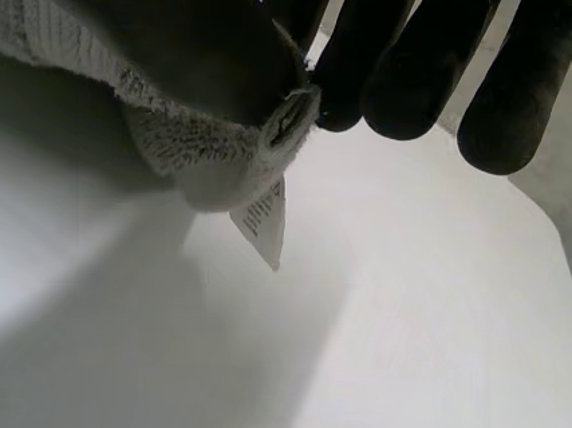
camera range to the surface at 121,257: 21 cm
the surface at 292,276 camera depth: 27 cm
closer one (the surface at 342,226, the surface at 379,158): The surface at 342,226
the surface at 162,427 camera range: 18 cm
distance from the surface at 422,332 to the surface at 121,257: 18 cm
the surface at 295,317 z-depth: 25 cm
